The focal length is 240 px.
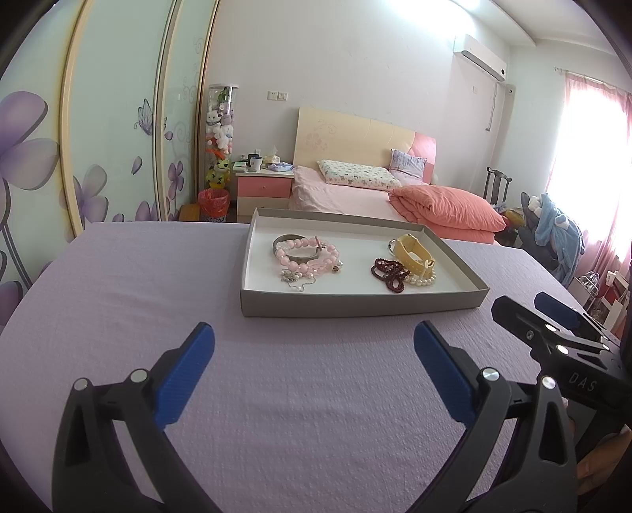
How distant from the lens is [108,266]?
0.25 m

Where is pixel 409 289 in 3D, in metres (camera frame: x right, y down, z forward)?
(0.128, 0.044, 0.310)

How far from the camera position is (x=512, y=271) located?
42.1 centimetres

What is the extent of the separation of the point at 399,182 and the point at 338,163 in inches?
21.66

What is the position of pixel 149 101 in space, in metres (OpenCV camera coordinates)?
(-0.856, -0.811, 0.841)

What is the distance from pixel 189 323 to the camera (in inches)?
8.23

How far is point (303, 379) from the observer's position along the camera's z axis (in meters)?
0.18

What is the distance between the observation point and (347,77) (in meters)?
1.75

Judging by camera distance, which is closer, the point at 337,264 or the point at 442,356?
the point at 442,356

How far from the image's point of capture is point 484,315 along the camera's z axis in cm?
28.2

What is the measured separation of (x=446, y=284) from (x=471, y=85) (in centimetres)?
306.9

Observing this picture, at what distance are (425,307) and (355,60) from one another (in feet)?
7.71

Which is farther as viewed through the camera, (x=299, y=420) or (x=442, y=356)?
(x=299, y=420)

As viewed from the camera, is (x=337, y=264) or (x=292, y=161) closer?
(x=337, y=264)

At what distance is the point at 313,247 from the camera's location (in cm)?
34.7

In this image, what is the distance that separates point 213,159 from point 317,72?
119.8cm

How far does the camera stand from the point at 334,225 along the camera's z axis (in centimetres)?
41.5
